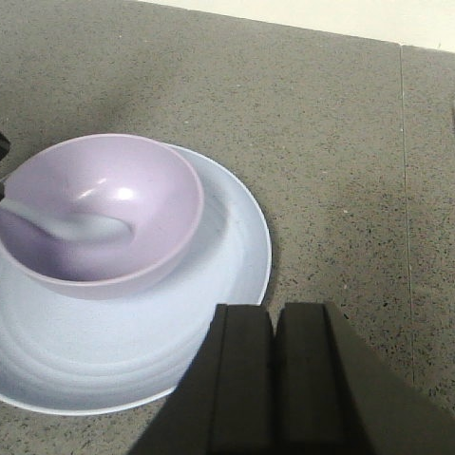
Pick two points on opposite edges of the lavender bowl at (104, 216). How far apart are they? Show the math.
Real size ≈ 13.5 cm
Endpoints: (5, 182), (188, 245)
Size in the image = √((188 - 5)² + (245 - 182)²) = 194 px
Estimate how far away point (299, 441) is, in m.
0.074
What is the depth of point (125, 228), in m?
0.366
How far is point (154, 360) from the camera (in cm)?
30.9
